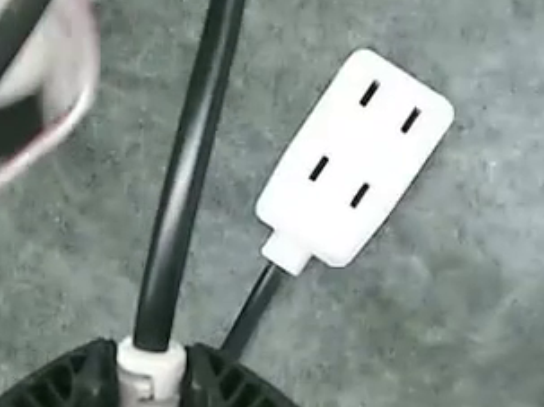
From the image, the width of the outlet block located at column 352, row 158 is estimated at 3.0 centimetres.
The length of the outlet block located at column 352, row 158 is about 5.7 centimetres.
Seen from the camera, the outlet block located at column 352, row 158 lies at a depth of 19.9 centimetres.
